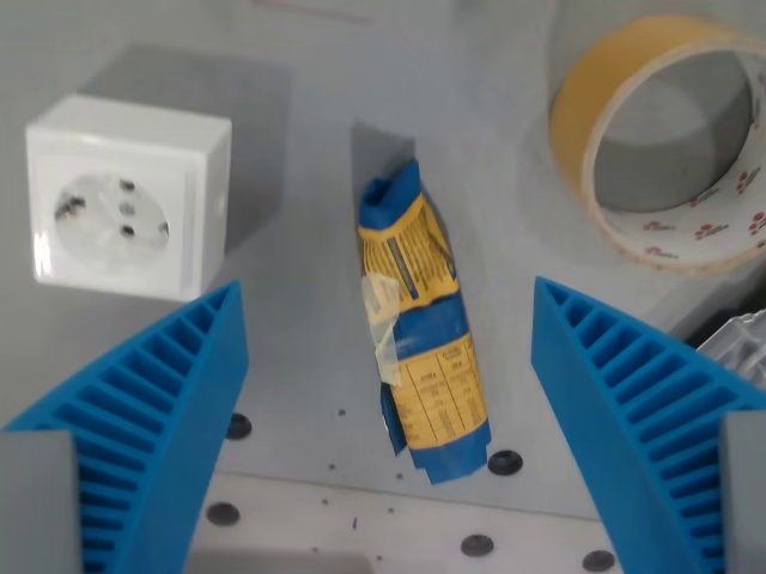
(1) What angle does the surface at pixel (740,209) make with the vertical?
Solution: 0°
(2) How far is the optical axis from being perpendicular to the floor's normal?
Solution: 62°
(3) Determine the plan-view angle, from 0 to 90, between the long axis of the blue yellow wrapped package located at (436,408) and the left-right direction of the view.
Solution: 77°
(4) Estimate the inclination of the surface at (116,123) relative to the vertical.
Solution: 2°
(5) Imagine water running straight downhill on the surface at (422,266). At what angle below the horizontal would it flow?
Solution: 30°
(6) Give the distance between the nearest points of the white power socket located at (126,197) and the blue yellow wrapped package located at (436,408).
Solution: 5.3 cm
